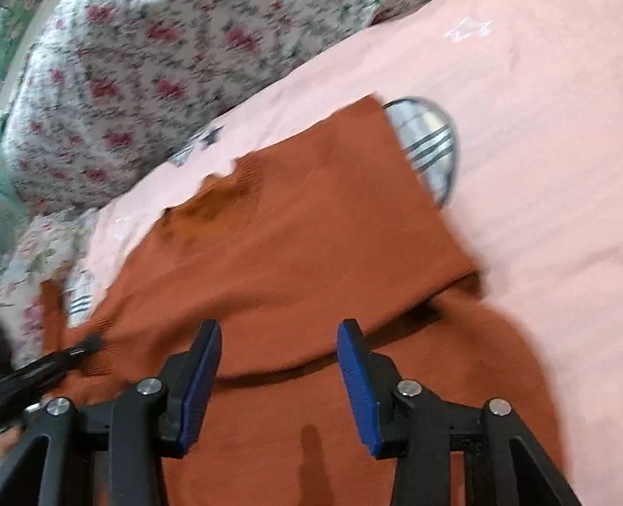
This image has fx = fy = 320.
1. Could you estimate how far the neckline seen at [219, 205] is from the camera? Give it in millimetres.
342 mm
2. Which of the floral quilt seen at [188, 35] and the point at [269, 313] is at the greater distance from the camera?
The floral quilt seen at [188, 35]
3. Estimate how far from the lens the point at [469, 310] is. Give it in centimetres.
14.2 cm
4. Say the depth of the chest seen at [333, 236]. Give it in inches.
9.0 in
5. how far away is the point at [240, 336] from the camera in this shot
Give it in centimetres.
22.6 cm
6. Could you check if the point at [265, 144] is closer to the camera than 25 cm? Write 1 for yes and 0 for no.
0
